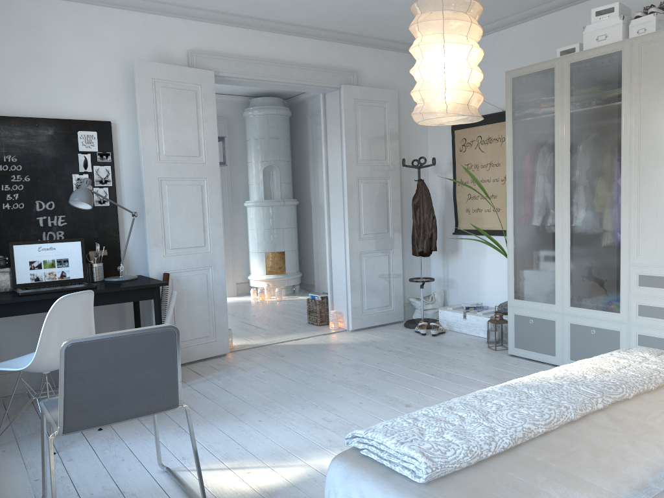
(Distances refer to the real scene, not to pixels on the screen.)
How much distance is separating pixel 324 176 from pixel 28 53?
9.03 ft

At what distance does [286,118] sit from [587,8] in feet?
14.2

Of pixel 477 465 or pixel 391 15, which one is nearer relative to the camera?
pixel 477 465

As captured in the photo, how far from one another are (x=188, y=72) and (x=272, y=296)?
4044 millimetres

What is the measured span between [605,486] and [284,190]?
6.92 m

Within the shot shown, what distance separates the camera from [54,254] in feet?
12.4

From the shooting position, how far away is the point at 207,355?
15.5ft

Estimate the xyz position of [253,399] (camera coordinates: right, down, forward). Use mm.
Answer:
(-508, 900, 3707)

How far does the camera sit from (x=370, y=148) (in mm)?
5573

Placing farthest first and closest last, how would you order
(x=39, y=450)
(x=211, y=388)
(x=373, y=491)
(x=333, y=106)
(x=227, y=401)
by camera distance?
(x=333, y=106)
(x=211, y=388)
(x=227, y=401)
(x=39, y=450)
(x=373, y=491)

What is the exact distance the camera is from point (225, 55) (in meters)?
4.74

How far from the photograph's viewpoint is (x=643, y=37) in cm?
347

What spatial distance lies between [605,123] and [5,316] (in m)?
6.05

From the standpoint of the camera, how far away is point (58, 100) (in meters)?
4.10

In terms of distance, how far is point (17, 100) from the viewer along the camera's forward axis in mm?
3953

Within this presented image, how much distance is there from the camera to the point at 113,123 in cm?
431

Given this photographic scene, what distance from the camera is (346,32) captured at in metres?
5.32

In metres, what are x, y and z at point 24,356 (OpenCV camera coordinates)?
(-1.75, 0.55, 3.28)

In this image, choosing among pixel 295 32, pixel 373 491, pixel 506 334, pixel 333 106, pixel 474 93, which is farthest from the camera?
pixel 333 106

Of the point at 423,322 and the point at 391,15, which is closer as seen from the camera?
the point at 391,15

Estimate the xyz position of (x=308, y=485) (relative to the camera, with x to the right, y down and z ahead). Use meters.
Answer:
(-0.10, 0.99, 2.53)

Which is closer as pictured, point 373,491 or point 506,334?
point 373,491

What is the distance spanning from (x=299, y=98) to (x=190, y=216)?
13.5 feet
